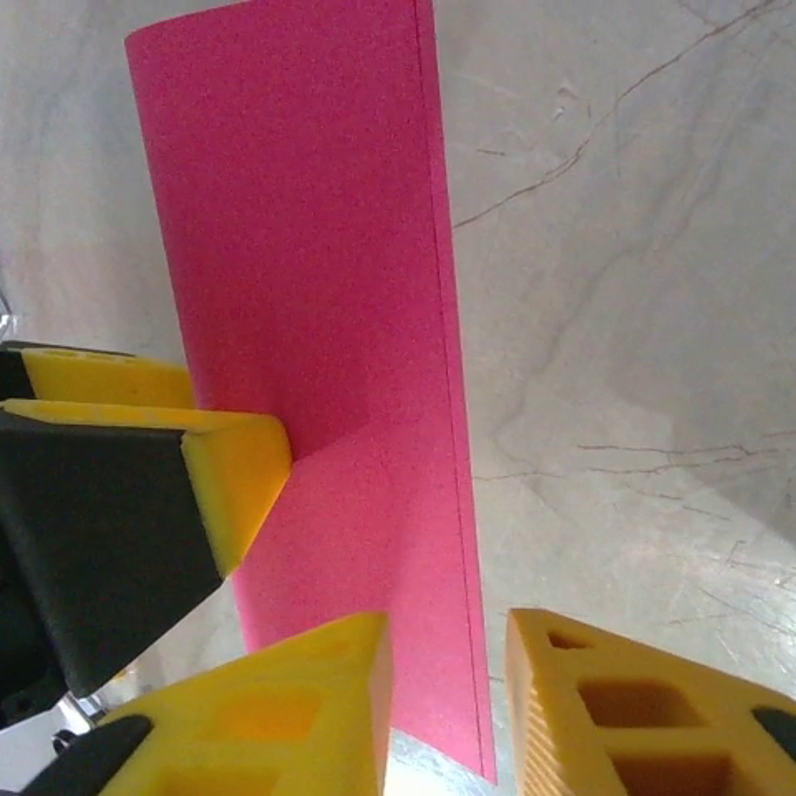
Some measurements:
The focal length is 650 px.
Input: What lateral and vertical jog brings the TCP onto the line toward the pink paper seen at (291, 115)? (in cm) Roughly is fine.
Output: Left: 4cm and up: 7cm.
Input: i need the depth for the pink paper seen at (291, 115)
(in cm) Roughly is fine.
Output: 15cm.
